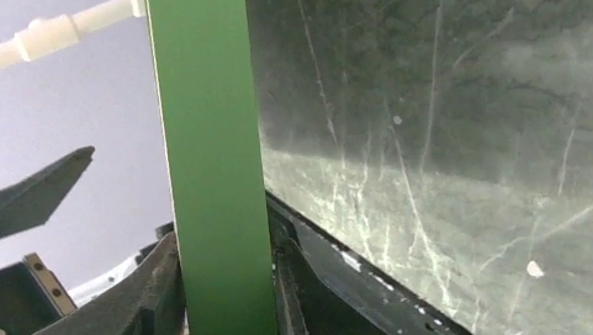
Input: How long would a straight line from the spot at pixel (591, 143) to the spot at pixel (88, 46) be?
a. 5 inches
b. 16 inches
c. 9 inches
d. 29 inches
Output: d.
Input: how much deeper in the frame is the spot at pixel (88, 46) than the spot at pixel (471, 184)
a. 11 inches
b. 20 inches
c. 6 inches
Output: b.
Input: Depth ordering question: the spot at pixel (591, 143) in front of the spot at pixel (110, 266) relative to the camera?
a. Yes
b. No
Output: a.
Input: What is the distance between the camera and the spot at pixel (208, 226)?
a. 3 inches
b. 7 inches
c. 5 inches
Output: c.
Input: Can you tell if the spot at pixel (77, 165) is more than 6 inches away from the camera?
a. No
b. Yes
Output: b.
